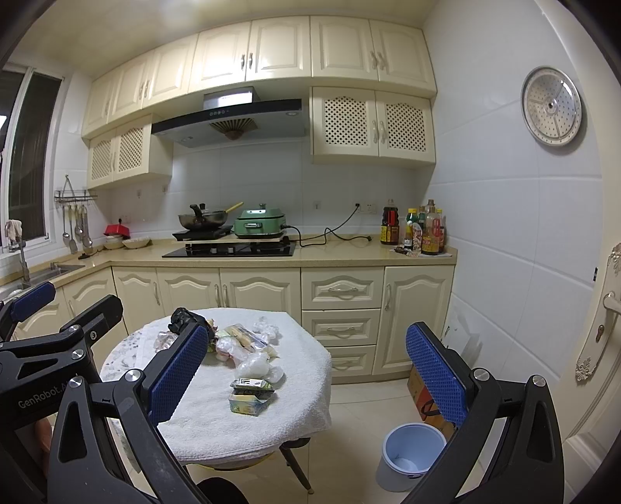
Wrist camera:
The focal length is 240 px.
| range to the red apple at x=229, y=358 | No red apple visible. |
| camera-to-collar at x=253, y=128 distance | Collar not found. |
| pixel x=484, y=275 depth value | 80.4 cm. |
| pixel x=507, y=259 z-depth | 65.8 cm. |
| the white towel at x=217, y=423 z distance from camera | 28.6 cm. |
